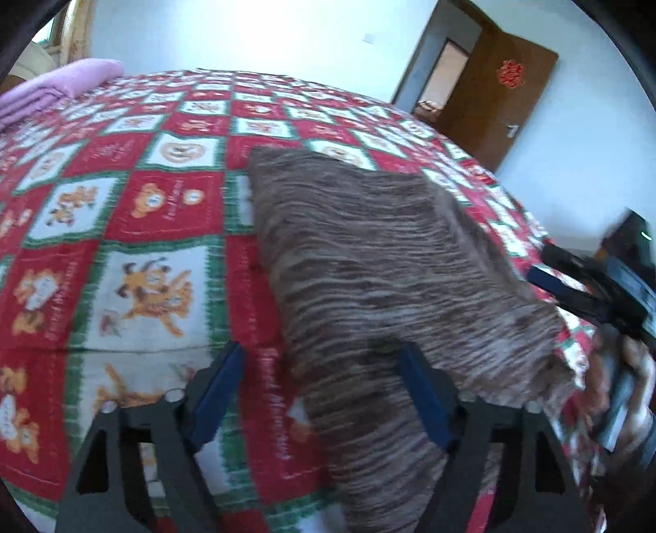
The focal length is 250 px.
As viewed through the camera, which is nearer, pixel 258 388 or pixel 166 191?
pixel 258 388

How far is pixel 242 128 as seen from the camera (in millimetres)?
298

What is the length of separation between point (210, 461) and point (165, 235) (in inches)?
5.55

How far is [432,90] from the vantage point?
123.19 inches

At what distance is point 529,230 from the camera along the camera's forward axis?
449 millimetres

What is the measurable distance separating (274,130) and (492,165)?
7.736 feet

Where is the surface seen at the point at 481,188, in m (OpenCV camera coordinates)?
(0.390, -0.221, 0.487)

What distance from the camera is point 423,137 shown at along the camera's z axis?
60.6 cm

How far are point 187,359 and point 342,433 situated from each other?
80 millimetres

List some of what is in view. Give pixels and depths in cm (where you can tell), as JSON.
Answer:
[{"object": "brown door", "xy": [504, 103]}, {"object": "folded brown knit garment", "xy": [369, 254], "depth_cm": 15.0}, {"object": "folded pink blanket", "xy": [70, 82]}]

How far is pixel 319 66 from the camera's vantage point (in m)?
1.42

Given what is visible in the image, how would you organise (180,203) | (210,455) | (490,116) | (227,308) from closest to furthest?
(210,455)
(227,308)
(180,203)
(490,116)

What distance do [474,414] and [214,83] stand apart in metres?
0.76

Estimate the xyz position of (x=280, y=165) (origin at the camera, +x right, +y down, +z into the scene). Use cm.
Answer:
(-3.3, -9.5, 19.3)

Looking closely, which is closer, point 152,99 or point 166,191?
point 166,191

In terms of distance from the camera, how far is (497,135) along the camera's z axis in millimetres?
1599

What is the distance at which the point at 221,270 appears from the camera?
14.6 cm

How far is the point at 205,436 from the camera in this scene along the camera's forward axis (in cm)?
6.2
